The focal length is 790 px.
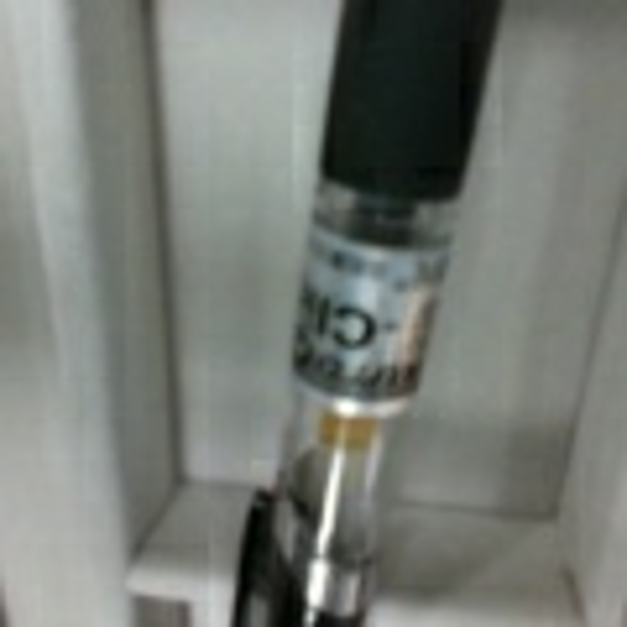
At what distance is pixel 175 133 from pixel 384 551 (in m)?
0.055

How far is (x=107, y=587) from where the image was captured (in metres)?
0.094

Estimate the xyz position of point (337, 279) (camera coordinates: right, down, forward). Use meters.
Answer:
(0.000, -0.005, 0.064)

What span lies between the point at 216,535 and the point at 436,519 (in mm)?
28

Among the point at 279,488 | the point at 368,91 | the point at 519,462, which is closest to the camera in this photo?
the point at 368,91

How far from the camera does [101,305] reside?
7.9 cm

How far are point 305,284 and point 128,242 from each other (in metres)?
0.025

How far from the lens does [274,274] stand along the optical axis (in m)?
0.093

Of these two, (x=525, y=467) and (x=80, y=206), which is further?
(x=525, y=467)

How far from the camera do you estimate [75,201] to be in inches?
2.90

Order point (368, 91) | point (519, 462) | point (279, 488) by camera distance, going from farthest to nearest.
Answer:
point (519, 462) → point (279, 488) → point (368, 91)

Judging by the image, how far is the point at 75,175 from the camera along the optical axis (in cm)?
7.3

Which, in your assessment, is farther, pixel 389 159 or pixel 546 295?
pixel 546 295

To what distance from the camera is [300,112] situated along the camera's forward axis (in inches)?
3.32

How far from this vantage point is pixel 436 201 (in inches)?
2.42

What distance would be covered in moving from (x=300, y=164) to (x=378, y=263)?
0.028 meters

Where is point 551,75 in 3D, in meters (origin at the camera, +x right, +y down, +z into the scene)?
(0.021, -0.026, 0.080)

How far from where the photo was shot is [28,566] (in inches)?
4.71

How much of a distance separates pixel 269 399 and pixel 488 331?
2.9 centimetres

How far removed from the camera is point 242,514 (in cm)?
10.2

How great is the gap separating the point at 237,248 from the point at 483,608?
5.0 centimetres

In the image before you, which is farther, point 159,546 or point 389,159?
point 159,546

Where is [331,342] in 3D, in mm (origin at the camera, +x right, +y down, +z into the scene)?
(-1, 0, 66)
